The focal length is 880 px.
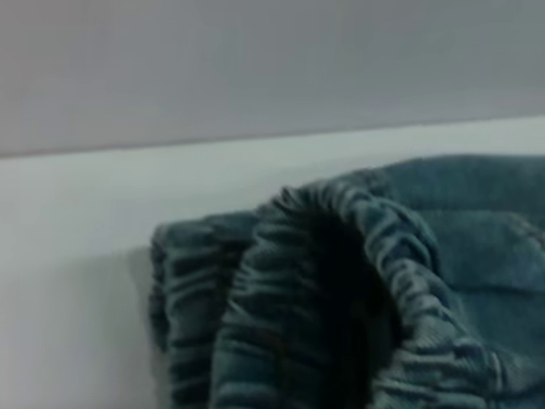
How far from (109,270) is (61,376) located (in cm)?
4.3

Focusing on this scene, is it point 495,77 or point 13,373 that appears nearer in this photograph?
point 13,373

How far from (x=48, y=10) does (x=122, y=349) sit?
0.359 feet

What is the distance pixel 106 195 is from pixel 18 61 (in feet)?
0.190

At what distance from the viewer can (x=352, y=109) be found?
14.12 inches

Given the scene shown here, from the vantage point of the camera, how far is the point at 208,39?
304mm

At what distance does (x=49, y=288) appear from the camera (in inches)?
11.29

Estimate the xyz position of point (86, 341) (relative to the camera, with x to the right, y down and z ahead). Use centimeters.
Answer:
(-6.0, 4.4, 27.8)

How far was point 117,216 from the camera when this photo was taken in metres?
0.312

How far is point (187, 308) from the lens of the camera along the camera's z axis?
0.267 m

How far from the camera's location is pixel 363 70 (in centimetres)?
34.3

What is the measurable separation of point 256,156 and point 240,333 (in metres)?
0.112

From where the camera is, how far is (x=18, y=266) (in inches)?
11.34

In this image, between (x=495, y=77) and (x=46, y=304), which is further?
(x=495, y=77)

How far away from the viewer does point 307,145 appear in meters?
0.358

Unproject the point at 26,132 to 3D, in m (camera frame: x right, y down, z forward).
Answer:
(-0.088, -0.026, 0.310)
